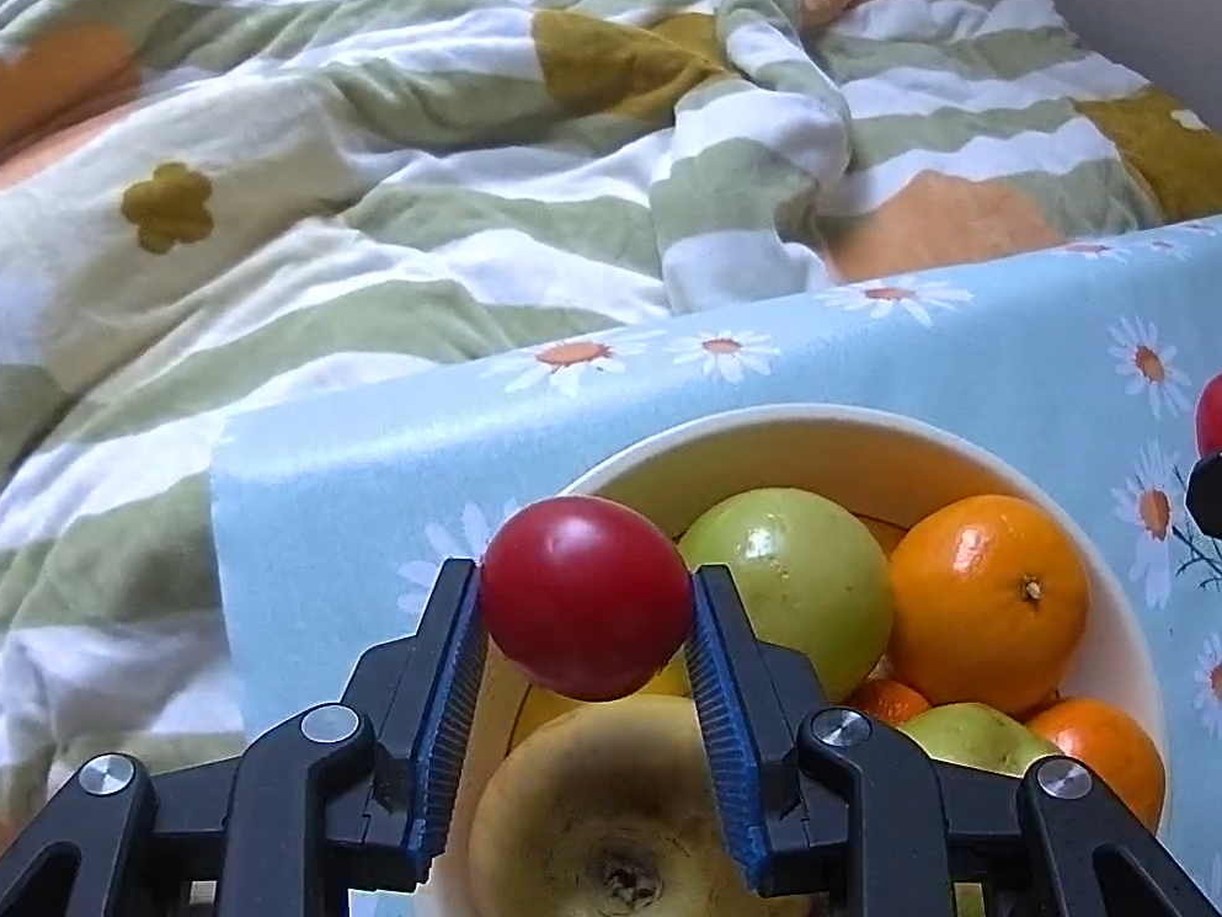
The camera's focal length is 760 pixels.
How distant is the red tomato near (582, 595) from the fruit-filled white bowl near (884, 467)? Give it in millimeters. No need to be exact.
About 122 millimetres.
Please work out how wide the red tomato near (582, 595) is. Give it in millimeters. No need to be exact.
About 31 millimetres across.
Which is further off, the fruit-filled white bowl or the red tomato near (582, 595)?
The fruit-filled white bowl, it's more distant.
